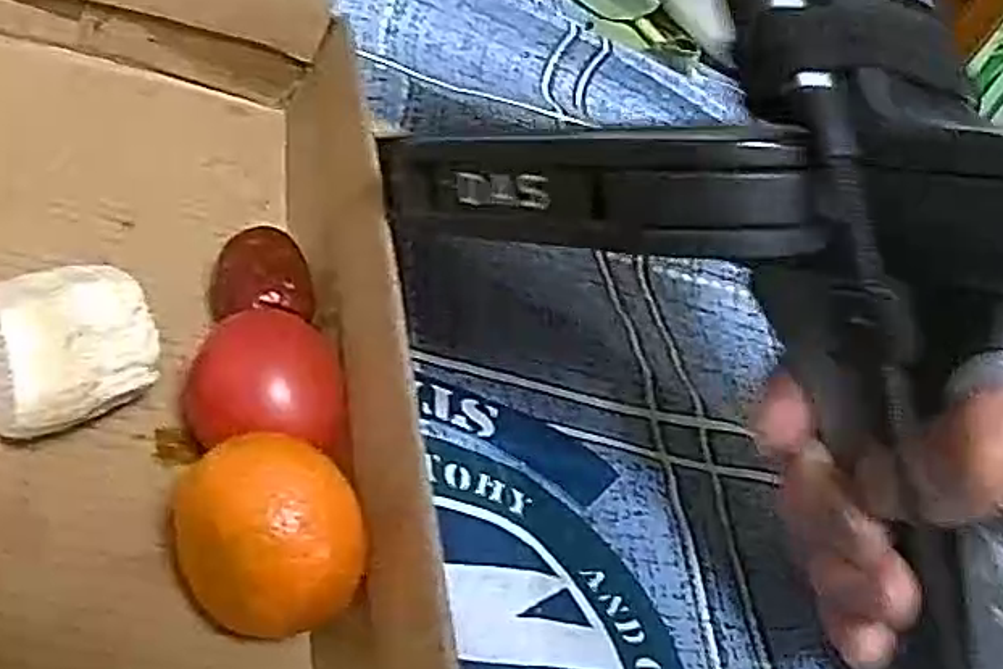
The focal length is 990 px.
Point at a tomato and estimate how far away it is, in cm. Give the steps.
Position in the image: (270, 371)
Endpoints: (187, 374), (343, 385)
Size in pixels = sqrt((343 - 187)^2 + (385 - 374)^2) = 156 px
Real size: about 2.9 cm
Distance from the camera = focal length * real size / size in pixels = 990 * 2.9 / 156 = 18.4 cm
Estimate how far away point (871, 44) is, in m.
0.143
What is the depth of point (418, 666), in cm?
14.6
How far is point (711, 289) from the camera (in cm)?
32.8
